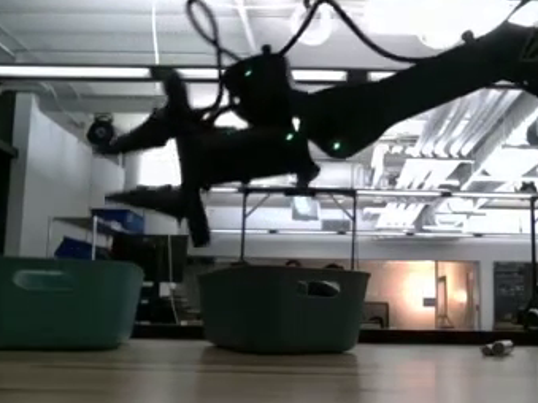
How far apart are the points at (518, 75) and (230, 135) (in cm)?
29.4
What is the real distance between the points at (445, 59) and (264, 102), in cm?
19.2
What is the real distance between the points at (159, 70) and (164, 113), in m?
0.040
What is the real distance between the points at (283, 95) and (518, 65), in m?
0.232
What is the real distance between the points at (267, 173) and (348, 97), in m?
0.118
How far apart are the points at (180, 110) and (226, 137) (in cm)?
6.0
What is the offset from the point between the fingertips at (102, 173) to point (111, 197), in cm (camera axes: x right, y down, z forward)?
0.6, 2.3, 0.9
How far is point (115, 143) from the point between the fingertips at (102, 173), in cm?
3.8
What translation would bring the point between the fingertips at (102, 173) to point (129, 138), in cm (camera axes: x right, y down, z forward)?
3.5, -3.0, -2.0
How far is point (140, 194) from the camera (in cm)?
54.3
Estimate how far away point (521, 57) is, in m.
0.471
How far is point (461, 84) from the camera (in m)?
0.503
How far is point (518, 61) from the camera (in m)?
0.472
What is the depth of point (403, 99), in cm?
51.3
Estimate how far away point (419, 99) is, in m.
0.510
